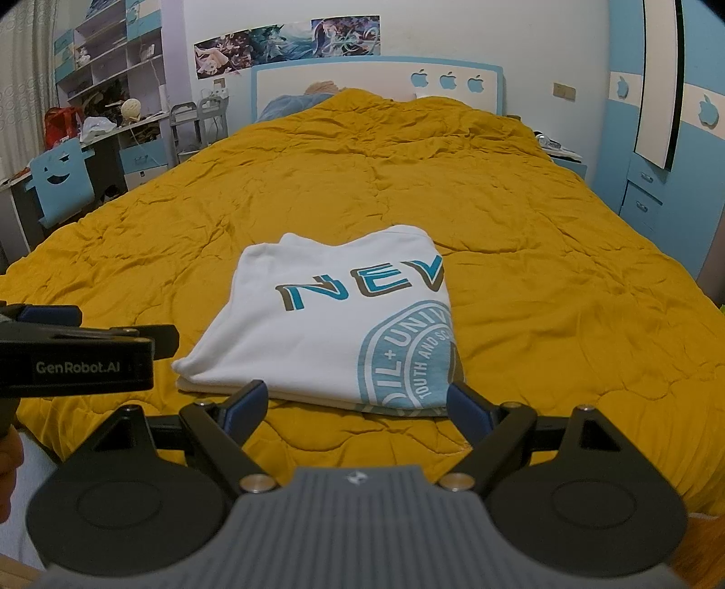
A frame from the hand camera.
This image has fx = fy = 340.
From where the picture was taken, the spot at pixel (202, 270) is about 48.1 centimeters away.
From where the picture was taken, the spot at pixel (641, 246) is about 53.9 centimeters away.
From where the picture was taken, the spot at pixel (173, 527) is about 4.2 centimeters away.
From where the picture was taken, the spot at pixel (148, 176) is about 182.1 centimeters away.
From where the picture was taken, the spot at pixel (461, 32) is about 148.2 centimeters away.
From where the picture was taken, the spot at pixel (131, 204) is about 78.5 centimeters away.
